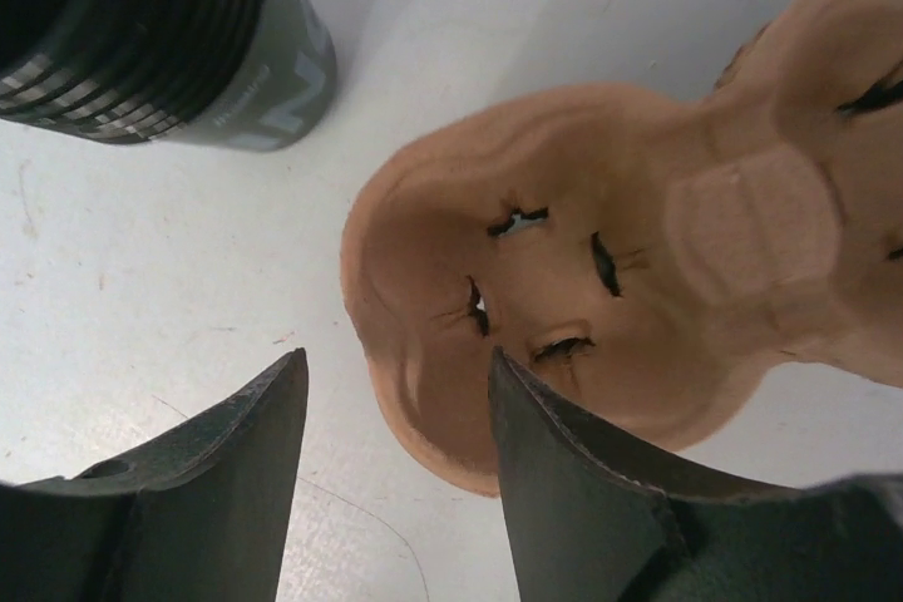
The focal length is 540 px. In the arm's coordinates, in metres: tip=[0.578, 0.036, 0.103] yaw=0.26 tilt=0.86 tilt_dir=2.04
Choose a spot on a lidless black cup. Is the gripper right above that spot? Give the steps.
Lidless black cup: at (114, 72)
Spot straight below the gripper: (404, 356)
Offset right in the picture ≈ -0.053 m
Offset up in the picture ≈ 0.069 m
Picture right, in the arm's axes = (cos(yaw), sin(yaw)) = (cos(0.26), sin(0.26)) = (0.966, 0.257)
Picture up, in the arm's axes = (-sin(yaw), cos(yaw)) = (-0.257, 0.966)
Move = offset right · picture right + offset up · picture up = -0.053 · (0.966, 0.257) + 0.069 · (-0.257, 0.966) = (-0.069, 0.053) m
Goal = tip + move = (0.578, 0.036) + (-0.069, 0.053) = (0.509, 0.089) m
Distance to move = √((-0.069)² + 0.053²) = 0.087 m
Lined up (within 0.02 m)? 0.087 ≥ 0.02, so no
